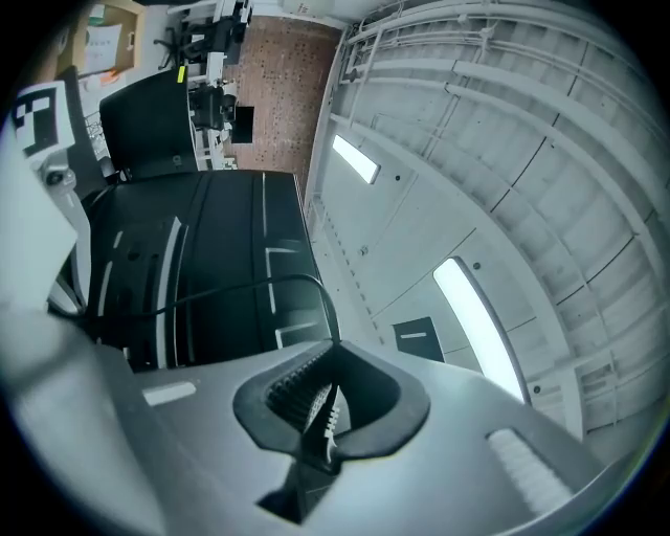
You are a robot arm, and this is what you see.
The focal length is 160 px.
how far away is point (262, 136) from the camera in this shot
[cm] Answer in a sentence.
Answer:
The range from the camera to point (262, 136) is 218 cm.
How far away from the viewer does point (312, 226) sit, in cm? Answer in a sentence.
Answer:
In camera coordinates, point (312, 226) has a depth of 387 cm.
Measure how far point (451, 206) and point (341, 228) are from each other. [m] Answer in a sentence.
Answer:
Measured point to point, point (451, 206) and point (341, 228) are 1.90 m apart.
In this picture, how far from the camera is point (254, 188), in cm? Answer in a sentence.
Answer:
From where the picture was taken, point (254, 188) is about 34 cm away.
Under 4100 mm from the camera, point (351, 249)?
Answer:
yes
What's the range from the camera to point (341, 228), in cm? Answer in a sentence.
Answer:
In camera coordinates, point (341, 228) has a depth of 272 cm.
